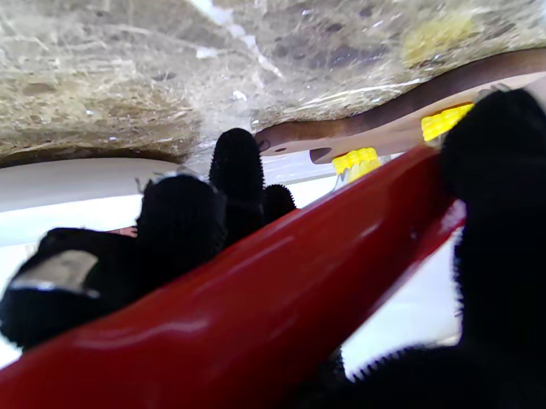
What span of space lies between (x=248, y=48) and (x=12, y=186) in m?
0.136

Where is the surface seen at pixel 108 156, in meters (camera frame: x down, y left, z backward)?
(-0.033, 0.112, -0.200)

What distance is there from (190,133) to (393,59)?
0.122 meters

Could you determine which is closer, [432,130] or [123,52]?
[123,52]

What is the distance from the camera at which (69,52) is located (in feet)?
0.307

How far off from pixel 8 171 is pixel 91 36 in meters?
0.112

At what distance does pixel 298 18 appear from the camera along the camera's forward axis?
11.0 centimetres

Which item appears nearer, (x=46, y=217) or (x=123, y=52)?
(x=123, y=52)

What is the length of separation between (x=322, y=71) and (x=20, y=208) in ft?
0.538

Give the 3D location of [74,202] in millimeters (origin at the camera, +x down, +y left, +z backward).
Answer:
(-1, 103, -150)

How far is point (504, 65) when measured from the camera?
0.638 feet

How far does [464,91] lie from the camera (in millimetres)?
202

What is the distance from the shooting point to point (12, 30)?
0.257 feet

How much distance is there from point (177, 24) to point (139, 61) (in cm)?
2.3

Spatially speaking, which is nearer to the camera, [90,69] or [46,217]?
[90,69]

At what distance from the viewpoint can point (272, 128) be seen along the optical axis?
22.6 centimetres

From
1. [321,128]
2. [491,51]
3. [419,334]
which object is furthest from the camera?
[419,334]

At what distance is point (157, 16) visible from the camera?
89 mm

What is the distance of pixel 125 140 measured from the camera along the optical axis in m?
0.181

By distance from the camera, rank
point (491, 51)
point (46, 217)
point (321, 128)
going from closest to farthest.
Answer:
point (491, 51) → point (321, 128) → point (46, 217)

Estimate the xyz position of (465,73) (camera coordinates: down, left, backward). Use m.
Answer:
(-0.078, -0.114, -0.199)

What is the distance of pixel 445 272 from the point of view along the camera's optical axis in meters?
0.760
